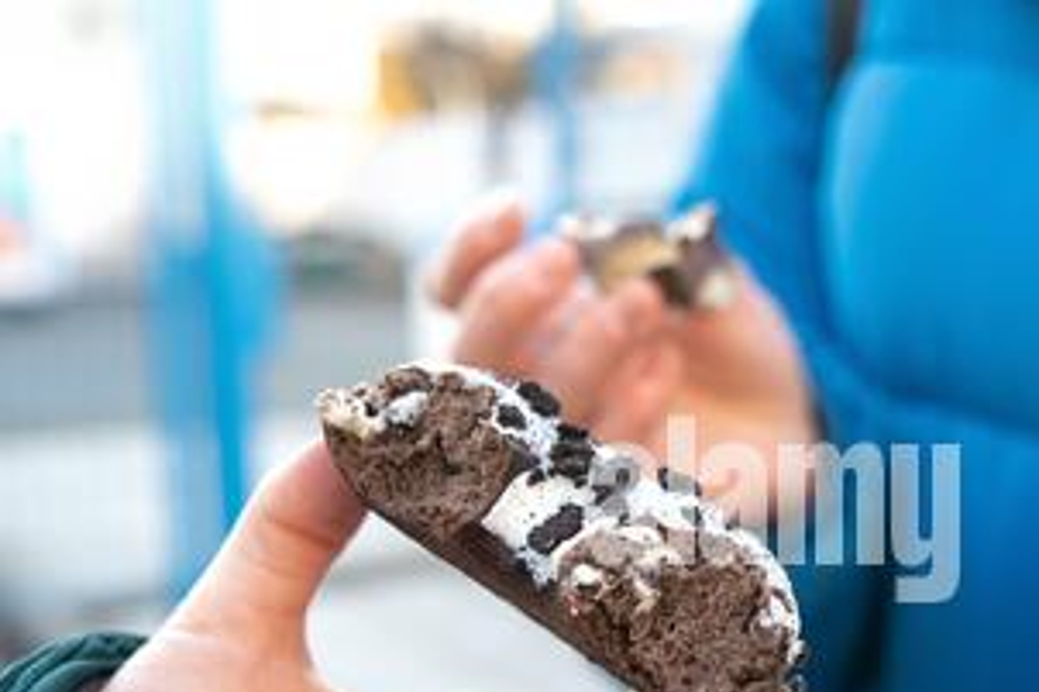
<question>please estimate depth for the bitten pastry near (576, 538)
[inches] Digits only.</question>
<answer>18</answer>
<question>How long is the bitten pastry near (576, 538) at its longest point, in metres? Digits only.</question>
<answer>0.09</answer>
